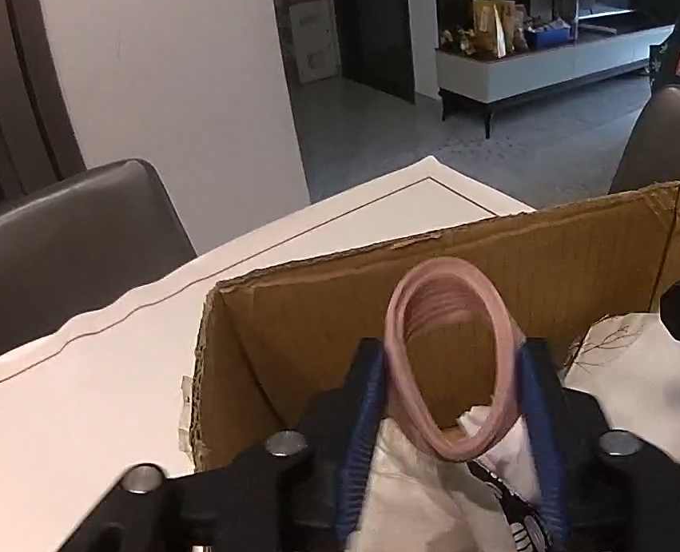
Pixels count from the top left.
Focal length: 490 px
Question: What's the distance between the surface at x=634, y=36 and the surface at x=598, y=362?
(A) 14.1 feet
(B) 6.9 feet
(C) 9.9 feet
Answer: C

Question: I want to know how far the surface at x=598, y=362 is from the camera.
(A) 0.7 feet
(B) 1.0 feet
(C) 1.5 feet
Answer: A

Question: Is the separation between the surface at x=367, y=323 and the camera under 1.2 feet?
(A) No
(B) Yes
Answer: B

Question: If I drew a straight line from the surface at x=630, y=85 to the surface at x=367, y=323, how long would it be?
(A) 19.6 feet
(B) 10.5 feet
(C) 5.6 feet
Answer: B

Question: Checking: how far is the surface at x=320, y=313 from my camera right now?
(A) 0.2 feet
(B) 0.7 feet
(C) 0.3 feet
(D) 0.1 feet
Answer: B

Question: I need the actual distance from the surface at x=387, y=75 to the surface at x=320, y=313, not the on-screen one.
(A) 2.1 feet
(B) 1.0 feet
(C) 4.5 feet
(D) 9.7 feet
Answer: D

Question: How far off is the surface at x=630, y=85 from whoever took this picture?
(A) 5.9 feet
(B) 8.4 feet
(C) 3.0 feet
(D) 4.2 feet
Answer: B

